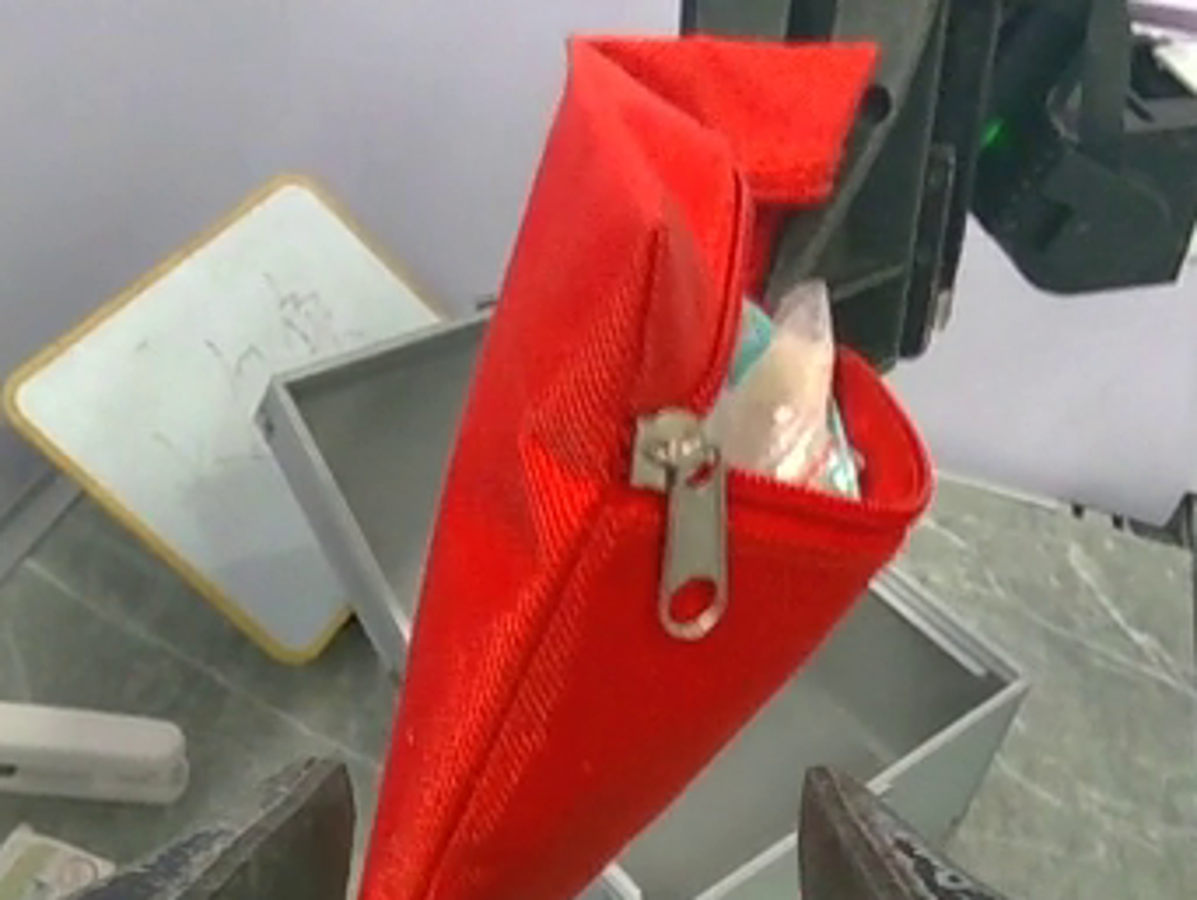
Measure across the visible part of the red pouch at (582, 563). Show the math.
Physical size ≈ 5.5 cm
Edge pixels: (437, 532), (837, 620)
Size in pixels = √((837 - 437)² + (620 - 532)²) = 410 px
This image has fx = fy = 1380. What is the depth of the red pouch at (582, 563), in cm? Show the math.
Depth = focal length · physical size / size in pixels = 1380 · 5.5 / 410 = 18.5 cm
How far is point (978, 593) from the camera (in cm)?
90.2
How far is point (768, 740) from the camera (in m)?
0.779
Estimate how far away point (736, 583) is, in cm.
17.2
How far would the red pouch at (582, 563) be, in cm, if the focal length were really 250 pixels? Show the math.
Depth = focal length · physical size / size in pixels = 250 · 5.5 / 410 = 3.4 cm
